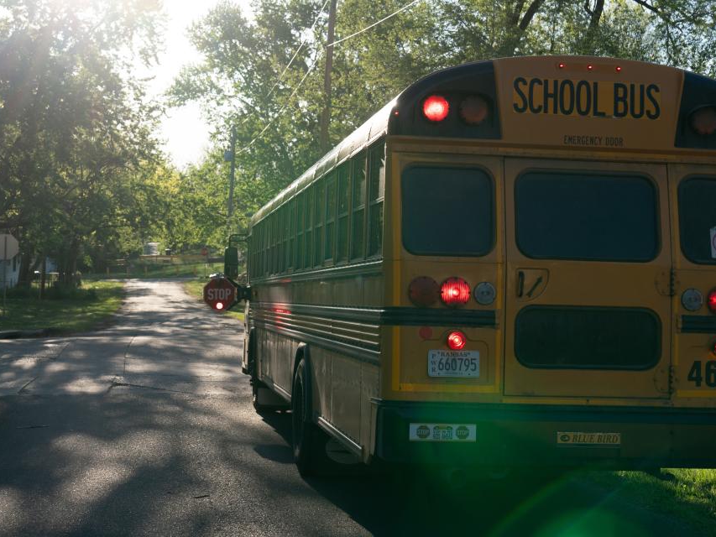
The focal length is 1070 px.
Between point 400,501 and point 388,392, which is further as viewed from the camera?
point 400,501

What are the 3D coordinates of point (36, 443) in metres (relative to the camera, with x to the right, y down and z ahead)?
(-3.18, 1.73, 10.64)

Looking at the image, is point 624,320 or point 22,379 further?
point 22,379

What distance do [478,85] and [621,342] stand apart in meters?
1.79

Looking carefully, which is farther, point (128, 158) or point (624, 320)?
point (128, 158)

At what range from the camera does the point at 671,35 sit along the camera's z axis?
27990 millimetres

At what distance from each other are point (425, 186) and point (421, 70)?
908 inches

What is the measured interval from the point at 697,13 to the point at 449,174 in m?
24.4

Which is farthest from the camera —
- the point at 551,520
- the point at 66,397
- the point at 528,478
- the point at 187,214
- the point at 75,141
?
the point at 187,214

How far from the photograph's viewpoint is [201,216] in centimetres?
5517

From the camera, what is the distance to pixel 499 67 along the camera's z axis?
654 cm

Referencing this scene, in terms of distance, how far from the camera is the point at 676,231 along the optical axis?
6.58 metres

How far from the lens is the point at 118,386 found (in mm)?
15946

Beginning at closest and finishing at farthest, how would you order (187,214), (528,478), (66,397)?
(528,478)
(66,397)
(187,214)

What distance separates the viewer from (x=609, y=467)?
6.45 m

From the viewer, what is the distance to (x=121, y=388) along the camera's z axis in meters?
15.6

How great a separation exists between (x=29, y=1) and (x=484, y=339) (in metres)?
35.3

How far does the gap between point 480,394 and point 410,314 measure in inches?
24.6

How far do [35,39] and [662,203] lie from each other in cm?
3478

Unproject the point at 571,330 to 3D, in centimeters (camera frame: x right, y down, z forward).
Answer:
(129, 37, 645)

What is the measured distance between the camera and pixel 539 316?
6.41m

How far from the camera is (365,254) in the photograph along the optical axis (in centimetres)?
702

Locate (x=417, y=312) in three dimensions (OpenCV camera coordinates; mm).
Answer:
(348, 257, 6250)
